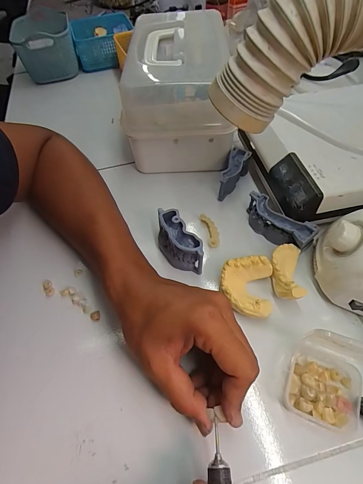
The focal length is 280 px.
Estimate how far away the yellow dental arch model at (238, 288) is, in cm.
29.4
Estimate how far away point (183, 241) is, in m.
0.304
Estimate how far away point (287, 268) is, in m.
0.286
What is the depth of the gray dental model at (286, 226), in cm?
33.3
